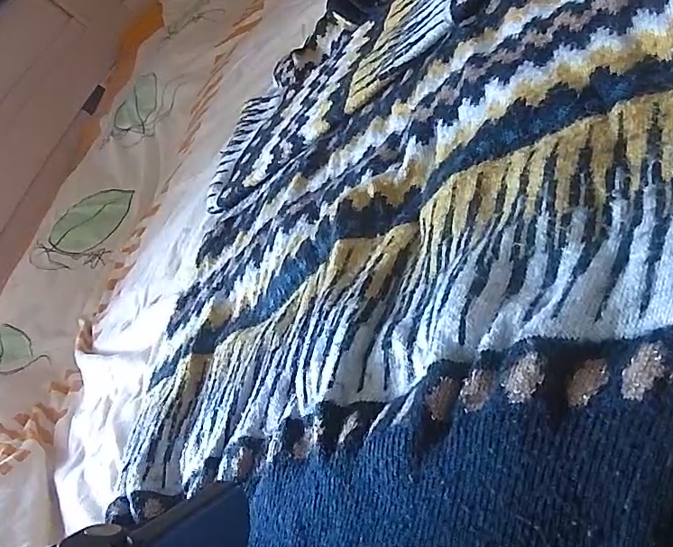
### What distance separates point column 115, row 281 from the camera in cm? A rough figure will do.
77 centimetres

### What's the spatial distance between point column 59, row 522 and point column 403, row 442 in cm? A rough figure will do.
40 centimetres

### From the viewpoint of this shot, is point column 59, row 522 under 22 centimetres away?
No

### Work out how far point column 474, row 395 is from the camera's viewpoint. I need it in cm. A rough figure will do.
16 centimetres

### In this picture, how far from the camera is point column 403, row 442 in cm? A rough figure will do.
17 centimetres

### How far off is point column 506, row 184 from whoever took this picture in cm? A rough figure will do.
21 centimetres

